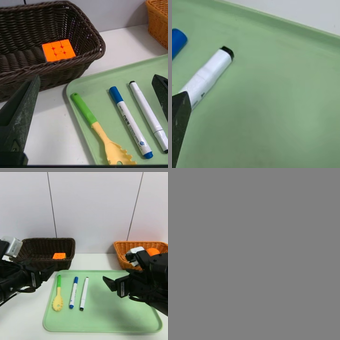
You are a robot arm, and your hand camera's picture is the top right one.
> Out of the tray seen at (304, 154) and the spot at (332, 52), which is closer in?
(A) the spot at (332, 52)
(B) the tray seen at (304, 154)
(B)
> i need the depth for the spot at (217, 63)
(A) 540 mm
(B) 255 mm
(B)
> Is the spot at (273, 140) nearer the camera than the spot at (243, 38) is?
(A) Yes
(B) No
(A)
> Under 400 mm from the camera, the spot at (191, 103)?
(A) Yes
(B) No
(A)
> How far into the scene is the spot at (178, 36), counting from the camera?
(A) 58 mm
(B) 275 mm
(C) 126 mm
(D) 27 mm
(B)
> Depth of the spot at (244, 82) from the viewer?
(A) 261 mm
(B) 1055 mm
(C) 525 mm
(A)
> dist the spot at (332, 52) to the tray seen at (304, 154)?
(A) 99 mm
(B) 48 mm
(A)
